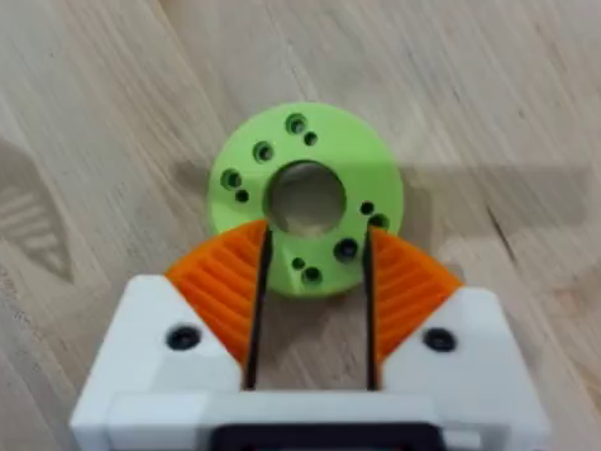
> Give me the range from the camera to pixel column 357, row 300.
22.9 centimetres, roughly.
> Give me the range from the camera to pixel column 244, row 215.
21.1 centimetres, roughly.
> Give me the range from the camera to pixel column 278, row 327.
23.2 centimetres, roughly.
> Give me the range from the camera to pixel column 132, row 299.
15.2 centimetres, roughly.
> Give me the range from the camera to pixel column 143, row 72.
23.0 centimetres, roughly.
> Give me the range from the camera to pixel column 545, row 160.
22.3 centimetres, roughly.
